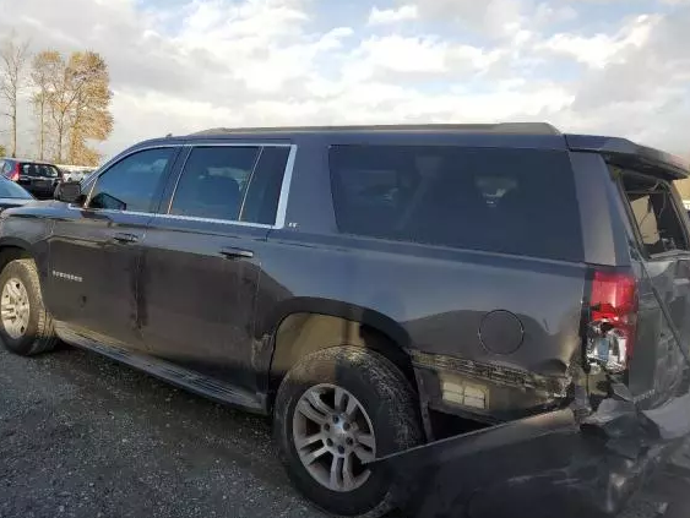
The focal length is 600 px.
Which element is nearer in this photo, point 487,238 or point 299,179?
point 487,238

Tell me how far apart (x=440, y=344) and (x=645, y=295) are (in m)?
0.85

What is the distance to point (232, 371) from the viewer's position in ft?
11.4

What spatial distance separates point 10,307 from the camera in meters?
5.25

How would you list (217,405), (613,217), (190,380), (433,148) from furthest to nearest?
(217,405)
(190,380)
(433,148)
(613,217)

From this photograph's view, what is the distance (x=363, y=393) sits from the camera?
9.25 feet

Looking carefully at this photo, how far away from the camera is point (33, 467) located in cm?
325

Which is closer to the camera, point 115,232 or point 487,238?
point 487,238

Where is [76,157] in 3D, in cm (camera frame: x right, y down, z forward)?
(-1856, -703, 4104)

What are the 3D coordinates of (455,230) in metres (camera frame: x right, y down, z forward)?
(0.50, -0.13, 2.72)

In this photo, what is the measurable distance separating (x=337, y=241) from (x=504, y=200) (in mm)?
847

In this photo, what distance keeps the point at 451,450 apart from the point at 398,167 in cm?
136

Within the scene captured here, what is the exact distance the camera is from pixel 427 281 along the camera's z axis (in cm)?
267

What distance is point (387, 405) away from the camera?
2.76 m

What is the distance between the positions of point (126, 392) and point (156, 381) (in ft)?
1.03

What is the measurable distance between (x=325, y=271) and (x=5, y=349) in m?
3.83

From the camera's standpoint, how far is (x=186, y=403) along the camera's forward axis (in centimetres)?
436

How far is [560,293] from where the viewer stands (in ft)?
7.78

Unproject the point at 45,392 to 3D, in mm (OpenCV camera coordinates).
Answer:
(-2193, 979, 4339)

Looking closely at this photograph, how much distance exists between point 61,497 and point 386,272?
1.99 metres

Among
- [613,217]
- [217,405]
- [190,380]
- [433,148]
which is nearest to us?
[613,217]

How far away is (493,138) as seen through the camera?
273cm

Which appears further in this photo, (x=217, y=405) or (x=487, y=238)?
(x=217, y=405)
